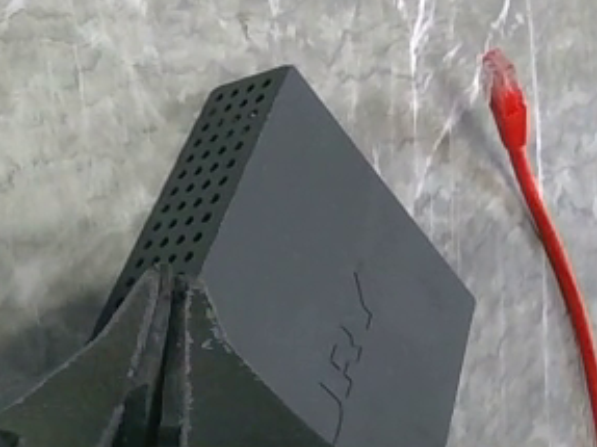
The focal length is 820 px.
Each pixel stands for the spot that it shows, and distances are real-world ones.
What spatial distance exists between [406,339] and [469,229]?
11.1 cm

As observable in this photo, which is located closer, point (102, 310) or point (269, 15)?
point (102, 310)

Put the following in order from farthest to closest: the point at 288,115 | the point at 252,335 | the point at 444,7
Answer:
the point at 444,7 > the point at 288,115 > the point at 252,335

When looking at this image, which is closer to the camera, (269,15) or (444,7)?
(269,15)

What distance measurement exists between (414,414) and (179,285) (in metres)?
0.09

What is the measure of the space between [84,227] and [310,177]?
51 mm

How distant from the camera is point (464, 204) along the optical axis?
1.002 ft

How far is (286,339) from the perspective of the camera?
168mm

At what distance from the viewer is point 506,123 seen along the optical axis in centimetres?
32.4

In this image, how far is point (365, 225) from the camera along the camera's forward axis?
0.20 m

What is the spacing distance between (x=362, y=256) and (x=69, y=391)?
0.11m

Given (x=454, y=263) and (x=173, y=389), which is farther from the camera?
(x=454, y=263)

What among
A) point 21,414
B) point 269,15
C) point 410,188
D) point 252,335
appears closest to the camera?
point 21,414

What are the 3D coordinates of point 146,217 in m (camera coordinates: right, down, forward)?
(-0.034, -0.001, 0.181)

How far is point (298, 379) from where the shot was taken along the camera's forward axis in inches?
6.70

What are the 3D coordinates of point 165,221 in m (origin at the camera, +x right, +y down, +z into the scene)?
(-0.029, 0.000, 0.175)

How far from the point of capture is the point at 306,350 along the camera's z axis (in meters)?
0.17

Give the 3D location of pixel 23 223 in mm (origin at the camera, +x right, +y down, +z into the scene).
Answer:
(-54, 0, 155)

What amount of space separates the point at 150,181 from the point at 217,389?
3.86 inches

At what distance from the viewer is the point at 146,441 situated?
0.255 ft

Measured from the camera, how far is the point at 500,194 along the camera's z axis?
1.086 ft

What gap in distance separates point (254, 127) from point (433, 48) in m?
0.14

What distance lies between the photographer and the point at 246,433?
0.08 metres
